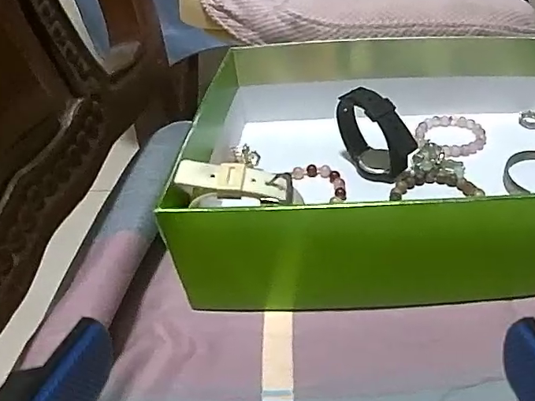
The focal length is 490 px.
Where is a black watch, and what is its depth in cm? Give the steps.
Position in the image: (377, 164)
Edge pixels: (350, 90), (397, 175)
Apparent size = sqrt((397 - 350)**2 + (175 - 90)**2) = 97 px
Actual size ~ 6.6 cm
Depth = focal length * actual size / apparent size = 490 * 6.6 / 97 = 33.3 cm
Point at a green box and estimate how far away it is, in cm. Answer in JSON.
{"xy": [433, 249], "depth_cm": 22.1}
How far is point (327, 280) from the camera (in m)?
0.237
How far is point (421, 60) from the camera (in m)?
0.371
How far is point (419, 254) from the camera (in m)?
0.223
